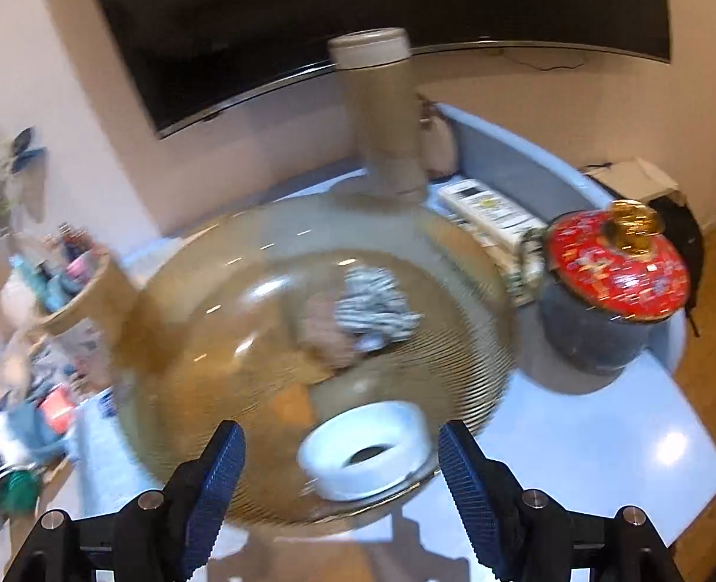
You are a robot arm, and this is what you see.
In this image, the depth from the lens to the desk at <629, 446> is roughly 18.1 cm.
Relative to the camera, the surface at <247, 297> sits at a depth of 31.9 cm.
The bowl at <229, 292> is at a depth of 31.5 cm.
